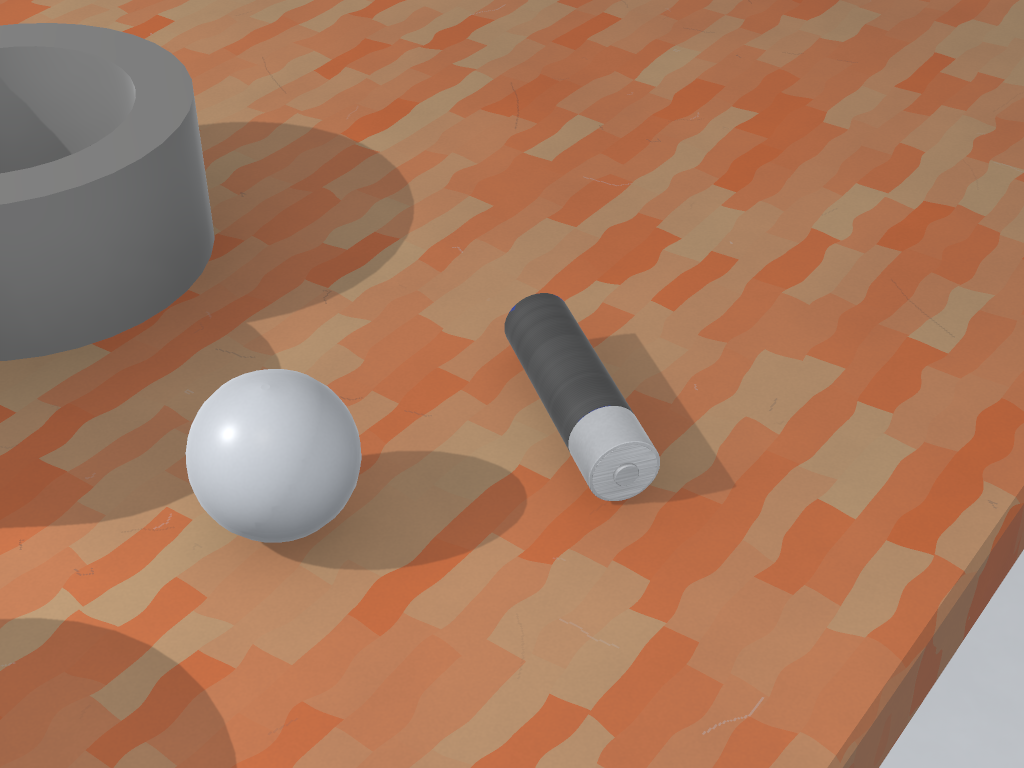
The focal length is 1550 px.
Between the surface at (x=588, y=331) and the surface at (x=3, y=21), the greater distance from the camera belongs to the surface at (x=3, y=21).
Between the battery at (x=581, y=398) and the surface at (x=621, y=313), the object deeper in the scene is the surface at (x=621, y=313).
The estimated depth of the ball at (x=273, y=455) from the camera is 33.7 cm.
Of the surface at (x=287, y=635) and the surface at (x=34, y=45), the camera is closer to the surface at (x=287, y=635).
